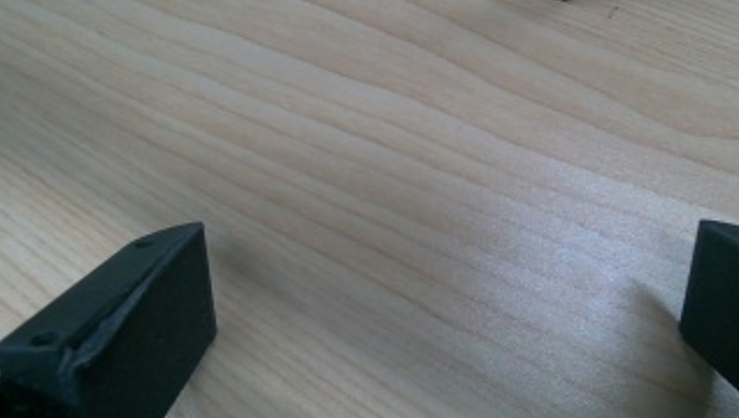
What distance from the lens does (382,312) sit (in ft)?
0.27

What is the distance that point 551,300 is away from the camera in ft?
0.27

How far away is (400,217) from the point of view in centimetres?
9.0

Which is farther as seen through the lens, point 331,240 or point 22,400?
point 331,240

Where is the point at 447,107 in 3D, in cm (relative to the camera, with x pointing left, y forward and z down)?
(-1.6, 10.0, -2.0)

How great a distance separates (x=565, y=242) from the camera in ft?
0.28

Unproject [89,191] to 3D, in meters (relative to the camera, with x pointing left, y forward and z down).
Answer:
(0.052, 0.096, -0.003)

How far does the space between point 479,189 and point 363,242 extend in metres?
0.02

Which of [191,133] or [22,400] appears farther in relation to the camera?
[191,133]

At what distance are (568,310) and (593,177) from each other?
0.087 feet

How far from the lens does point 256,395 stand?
7.8 cm

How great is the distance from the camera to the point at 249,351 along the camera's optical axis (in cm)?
8.1

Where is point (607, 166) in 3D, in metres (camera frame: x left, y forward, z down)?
(-0.045, 0.093, -0.008)

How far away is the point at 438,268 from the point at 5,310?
7.2cm

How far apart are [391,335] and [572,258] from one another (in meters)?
0.03

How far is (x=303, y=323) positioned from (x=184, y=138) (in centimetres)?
4.4

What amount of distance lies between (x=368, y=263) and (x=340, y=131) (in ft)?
0.09

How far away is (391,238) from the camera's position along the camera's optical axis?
8.9cm

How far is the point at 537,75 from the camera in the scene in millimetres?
103

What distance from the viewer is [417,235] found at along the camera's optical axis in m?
0.09

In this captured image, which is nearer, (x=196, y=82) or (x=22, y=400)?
(x=22, y=400)
